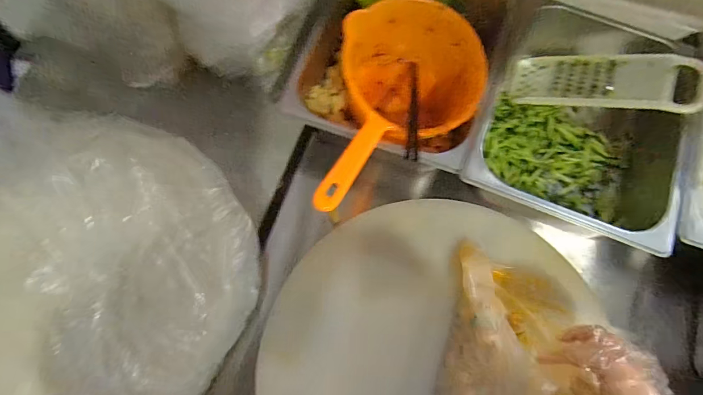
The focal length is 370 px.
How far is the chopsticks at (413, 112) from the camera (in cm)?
49.0
